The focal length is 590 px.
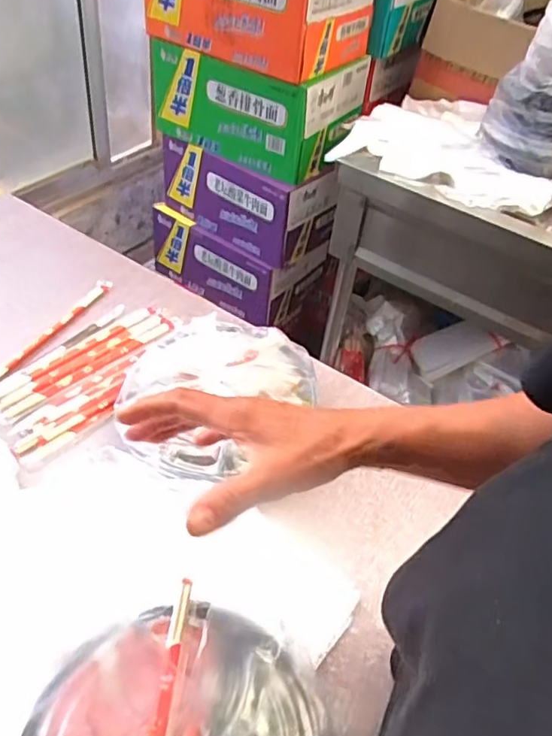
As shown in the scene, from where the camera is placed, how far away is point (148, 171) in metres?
1.790

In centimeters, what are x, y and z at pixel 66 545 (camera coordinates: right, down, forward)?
(-19.4, 16.3, 56.1)

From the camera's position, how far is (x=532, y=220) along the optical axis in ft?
3.482

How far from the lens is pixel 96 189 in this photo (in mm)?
1577

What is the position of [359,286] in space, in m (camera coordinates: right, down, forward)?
(0.249, -0.243, 1.737)

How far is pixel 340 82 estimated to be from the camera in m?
1.191

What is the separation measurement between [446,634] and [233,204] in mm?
1285

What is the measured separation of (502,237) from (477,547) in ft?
3.022

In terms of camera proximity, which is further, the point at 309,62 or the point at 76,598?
the point at 309,62

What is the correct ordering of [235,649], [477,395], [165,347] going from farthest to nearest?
1. [477,395]
2. [165,347]
3. [235,649]

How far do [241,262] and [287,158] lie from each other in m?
0.323

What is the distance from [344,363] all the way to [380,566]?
105.2 cm

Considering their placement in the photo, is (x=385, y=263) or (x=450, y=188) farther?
(x=385, y=263)

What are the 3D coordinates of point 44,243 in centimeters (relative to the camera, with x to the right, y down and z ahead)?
(-35.8, -19.3, 90.1)

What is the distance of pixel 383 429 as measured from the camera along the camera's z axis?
1.244ft

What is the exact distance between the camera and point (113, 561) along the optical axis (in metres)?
0.560

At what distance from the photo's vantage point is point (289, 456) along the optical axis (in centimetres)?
35.9

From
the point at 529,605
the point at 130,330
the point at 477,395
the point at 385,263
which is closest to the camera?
the point at 529,605

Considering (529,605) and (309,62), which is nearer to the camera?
(529,605)

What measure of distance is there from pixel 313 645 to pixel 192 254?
120.2 centimetres

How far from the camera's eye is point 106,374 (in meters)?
0.714

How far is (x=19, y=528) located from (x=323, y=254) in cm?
113.5

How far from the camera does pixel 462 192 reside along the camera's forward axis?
1.085 meters
